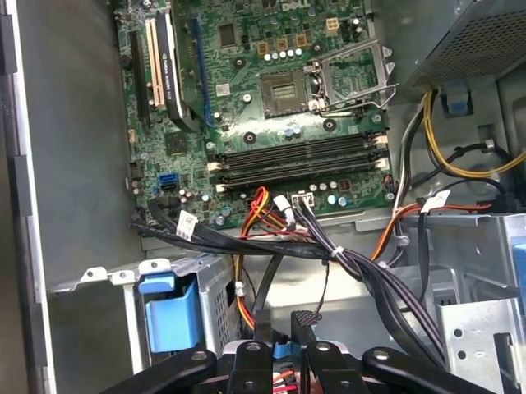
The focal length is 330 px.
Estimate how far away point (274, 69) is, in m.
0.309
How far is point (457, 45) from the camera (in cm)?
20.3
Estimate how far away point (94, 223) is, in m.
0.243
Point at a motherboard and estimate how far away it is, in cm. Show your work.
Location: (271, 107)
Edge pixels: (127, 117), (380, 100)
Apparent size = √((380 − 127)² + (117 − 100)²) = 254 px
Physical size ≈ 24.0 cm
Distance = focal length × physical size ÷ apparent size = 330 × 24.0 ÷ 254 = 31.2 cm
